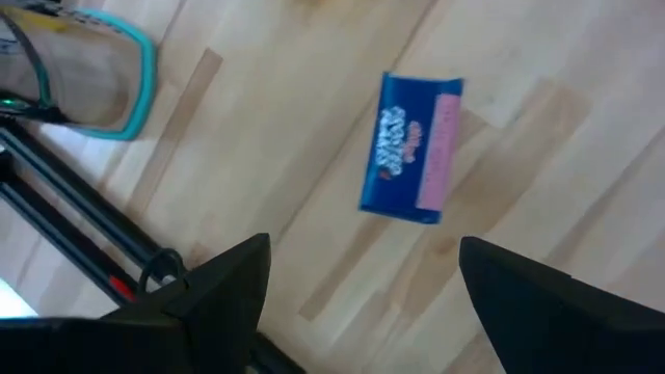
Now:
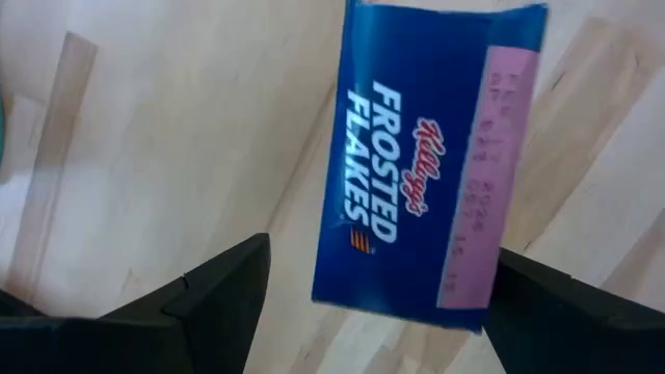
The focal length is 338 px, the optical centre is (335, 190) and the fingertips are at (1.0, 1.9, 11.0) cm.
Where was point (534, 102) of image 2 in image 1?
[503, 128]
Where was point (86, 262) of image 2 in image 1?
[181, 201]
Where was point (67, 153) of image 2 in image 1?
[187, 126]
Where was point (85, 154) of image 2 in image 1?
[199, 128]
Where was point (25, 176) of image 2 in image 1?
[155, 137]
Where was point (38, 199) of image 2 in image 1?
[159, 156]
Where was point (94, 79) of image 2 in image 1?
[216, 80]
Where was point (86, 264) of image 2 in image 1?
[181, 202]
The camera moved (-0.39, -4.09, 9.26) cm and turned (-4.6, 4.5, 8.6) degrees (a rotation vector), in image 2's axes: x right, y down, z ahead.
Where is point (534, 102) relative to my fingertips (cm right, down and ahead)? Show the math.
Same point in image 1: (503, 128)
Lens distortion: small
Corrected for the turn = (503, 128) rotated by (4.6, -4.5, -8.6) degrees = (461, 80)
Shift in x = 461 − 534 = -73 px
Pixels from centre = 461 − 335 = 126 px
Depth = (focal length × move right − pixels from centre × move ahead) ÷ shift = (338 × (-0.39) − 126 × 9.26) ÷ (-73) = (-131.82 − 1166.76) ÷ (-73) = -1298.58 ÷ (-73) = 17.8 cm
Right of the camera = (x − centre x) × depth ÷ focal length = (534 − 335) × 17.8 ÷ 338 = 10.5 cm
Down from the camera = (y − centre y) × depth ÷ focal length = (102 − 190) × 17.8 ÷ 338 = -4.6 cm
From the fingertips = (right, down, depth) − fingertips = (10.5, -4.6, 17.8) − (1.0, 1.9, 11.0) = (9.5, -6.5, 6.8) cm
Between the fingers? no
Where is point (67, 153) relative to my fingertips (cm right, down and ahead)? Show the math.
Same point in image 1: (187, 126)
Lens distortion: small
Corrected for the turn = (187, 126) rotated by (4.6, -4.5, -8.6) degrees = (141, 121)
Shift in x = 141 − 67 = 74 px
Pixels from centre = 141 − 335 = -194 px
Depth = (focal length × move right − pixels from centre × move ahead) ÷ shift = (338 × (-0.39) − (-194) × 9.26) ÷ 74 = (-131.82 − (-1796.44)) ÷ 74 = 1664.62 ÷ 74 = 22.5 cm
Right of the camera ≈ -18.1 cm
Down from the camera ≈ -2.5 cm
From the fingertips = (right, down, depth) − fingertips = (-18.1, -2.5, 22.5) − (1.0, 1.9, 11.0) = (-19.1, -4.4, 11.5) cm
Between the fingers? no
